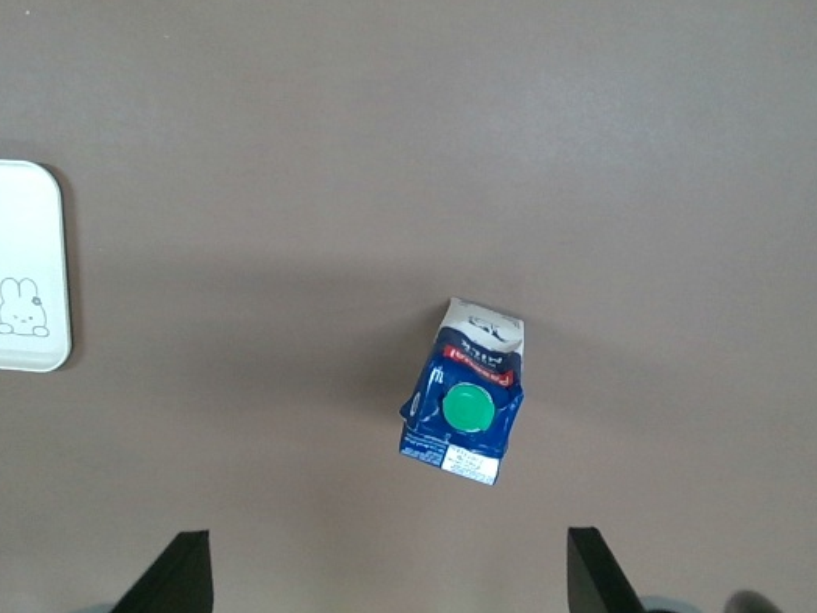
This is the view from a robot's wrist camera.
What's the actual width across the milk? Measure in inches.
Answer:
approx. 2.8 inches
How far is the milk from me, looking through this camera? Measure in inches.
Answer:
approx. 16.0 inches
